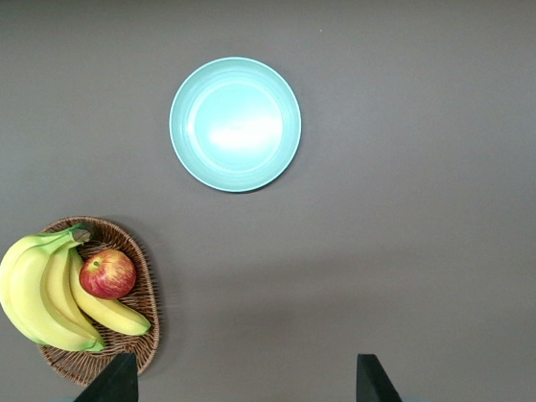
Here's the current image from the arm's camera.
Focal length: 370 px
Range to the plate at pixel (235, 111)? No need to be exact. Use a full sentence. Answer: The z-distance from the camera to the plate at pixel (235, 111) is 571 mm.
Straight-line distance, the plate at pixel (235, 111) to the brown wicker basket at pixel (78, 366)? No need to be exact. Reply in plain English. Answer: Straight-line distance, the plate at pixel (235, 111) to the brown wicker basket at pixel (78, 366): 481 mm.
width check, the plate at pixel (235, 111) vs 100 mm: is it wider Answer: yes
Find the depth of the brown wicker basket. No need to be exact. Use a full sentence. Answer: The distance from the camera to the brown wicker basket is 600 mm.
